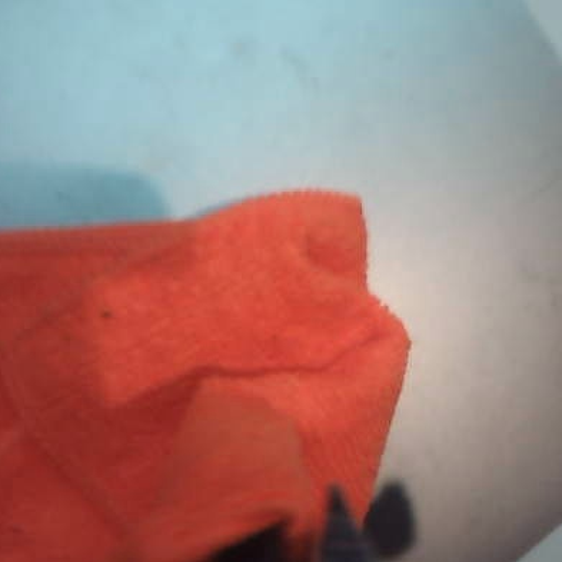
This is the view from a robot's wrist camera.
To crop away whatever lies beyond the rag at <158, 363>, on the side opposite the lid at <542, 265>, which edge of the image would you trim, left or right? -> left
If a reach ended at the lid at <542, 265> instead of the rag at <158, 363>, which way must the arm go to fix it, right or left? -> left
